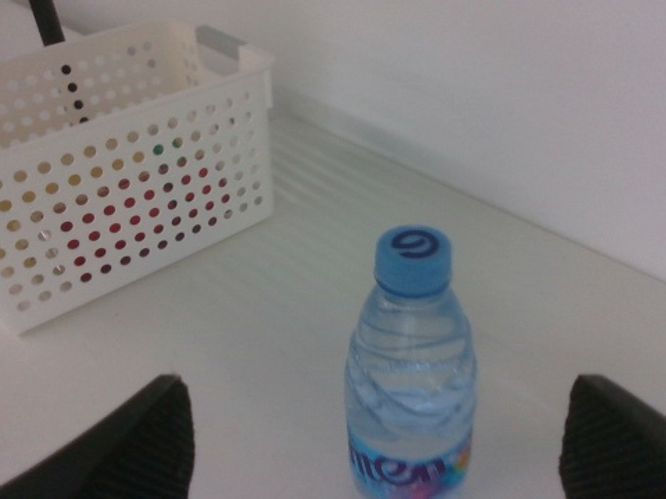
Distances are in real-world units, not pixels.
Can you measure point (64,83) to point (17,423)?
30.0 cm
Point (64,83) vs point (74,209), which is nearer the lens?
point (74,209)
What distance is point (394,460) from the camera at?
30.0 cm
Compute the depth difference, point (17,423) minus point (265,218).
-17.2 cm
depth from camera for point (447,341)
26.7 cm
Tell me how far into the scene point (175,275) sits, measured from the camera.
52.8 cm
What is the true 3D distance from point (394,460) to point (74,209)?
28.4 cm
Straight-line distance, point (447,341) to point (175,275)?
31.8 cm
